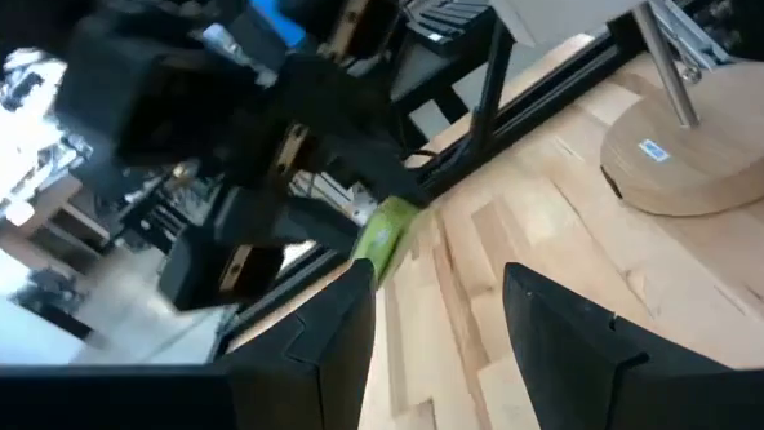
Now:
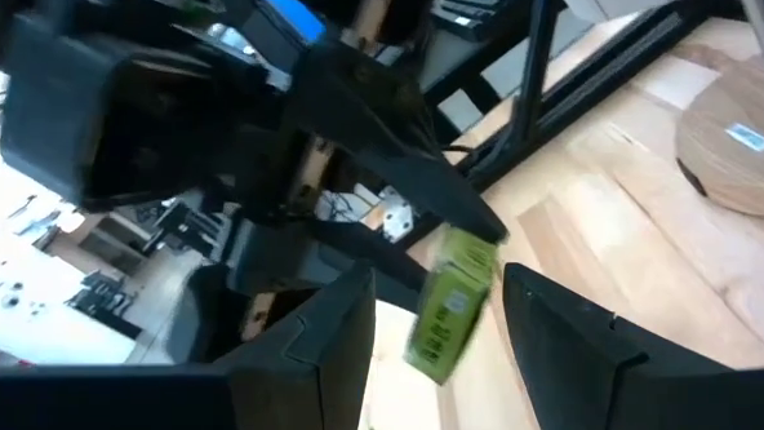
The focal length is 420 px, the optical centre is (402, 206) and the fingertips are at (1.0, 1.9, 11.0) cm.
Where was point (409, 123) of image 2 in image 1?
[371, 120]
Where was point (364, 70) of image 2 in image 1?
[334, 76]
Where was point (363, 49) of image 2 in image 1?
[334, 60]
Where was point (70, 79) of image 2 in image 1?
[115, 68]
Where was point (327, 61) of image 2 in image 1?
[305, 67]
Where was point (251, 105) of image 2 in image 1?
[243, 95]
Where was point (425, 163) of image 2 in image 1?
[379, 150]
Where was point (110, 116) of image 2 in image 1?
[144, 97]
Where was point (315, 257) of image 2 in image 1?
[286, 217]
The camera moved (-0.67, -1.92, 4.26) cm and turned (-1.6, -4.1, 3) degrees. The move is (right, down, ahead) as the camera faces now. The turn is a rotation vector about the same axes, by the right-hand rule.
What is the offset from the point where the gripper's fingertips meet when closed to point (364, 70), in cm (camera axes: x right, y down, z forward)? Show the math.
Same point in image 1: (334, 76)
Lens distortion: small
With the camera's turn undone = (334, 76) rotated by (1.6, 4.1, -3) degrees = (357, 67)
Disparity in x = 357 - 364 = -7 px, too small to triangulate
Depth ≈ 14.1 cm
Right of the camera = (x - centre x) · depth / focal length = (364 - 402) · 14.1 / 420 = -1.3 cm
Down from the camera = (y - centre y) · depth / focal length = (70 - 206) · 14.1 / 420 = -4.6 cm
Offset = (right, down, depth) - fingertips = (-1.3, -4.6, 14.1) - (1.0, 1.9, 11.0) = (-2.3, -6.5, 3.1) cm
Between the fingers? no
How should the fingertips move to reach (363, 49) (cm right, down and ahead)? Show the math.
Same point in image 1: (334, 60)
Lens distortion: small
With the camera's turn undone = (334, 60) rotated by (1.6, 4.1, -3) degrees = (356, 51)
Disparity in x = 356 - 363 = -7 px, too small to triangulate
Depth ≈ 15.3 cm
Right of the camera = (x - centre x) · depth / focal length = (363 - 402) · 15.3 / 420 = -1.4 cm
Down from the camera = (y - centre y) · depth / focal length = (49 - 206) · 15.3 / 420 = -5.7 cm
Offset = (right, down, depth) - fingertips = (-1.4, -5.7, 15.3) - (1.0, 1.9, 11.0) = (-2.4, -7.6, 4.3) cm
Between the fingers? no
